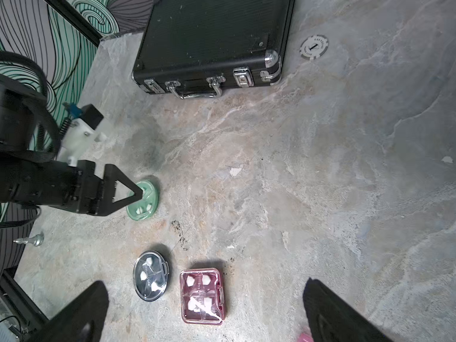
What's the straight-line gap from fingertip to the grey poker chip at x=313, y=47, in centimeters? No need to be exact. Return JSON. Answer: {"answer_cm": 39}
